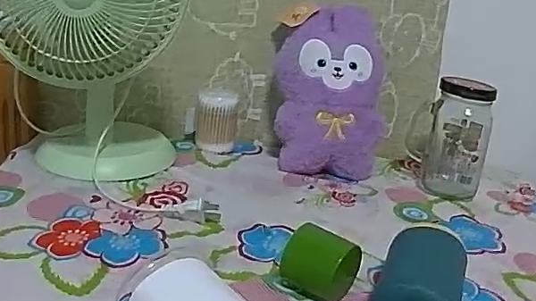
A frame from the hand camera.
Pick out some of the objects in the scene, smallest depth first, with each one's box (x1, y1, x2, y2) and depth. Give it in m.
- glass jar: [408, 77, 498, 199]; 0.633 m
- purple plush toy: [274, 5, 386, 180]; 0.653 m
- cotton swab container: [195, 89, 241, 154]; 0.711 m

